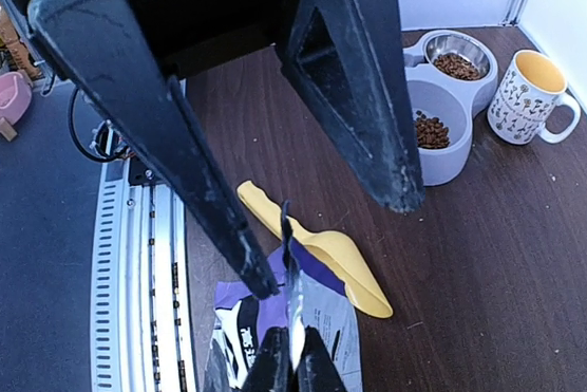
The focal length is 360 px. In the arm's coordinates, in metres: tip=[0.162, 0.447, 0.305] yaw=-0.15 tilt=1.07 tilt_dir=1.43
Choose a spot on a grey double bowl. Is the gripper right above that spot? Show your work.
Grey double bowl: at (450, 164)
Where the gripper would land: (298, 374)
Offset right in the image ≈ 0.199 m
Offset up in the image ≈ 0.230 m
Image right, in the arm's axes = (cos(yaw), sin(yaw)) = (cos(-0.15), sin(-0.15)) = (0.989, -0.149)
Image up, in the arm's axes = (-sin(yaw), cos(yaw)) = (0.149, 0.989)
Move = offset right · image right + offset up · image up = 0.199 · (0.989, -0.149) + 0.230 · (0.149, 0.989) = (0.231, 0.198) m
Goal = tip + move = (0.162, 0.447) + (0.231, 0.198) = (0.393, 0.645) m
Distance to move = √(0.231² + 0.198²) = 0.304 m
Lined up (within 0.02 m)? 0.304 ≥ 0.02, so no
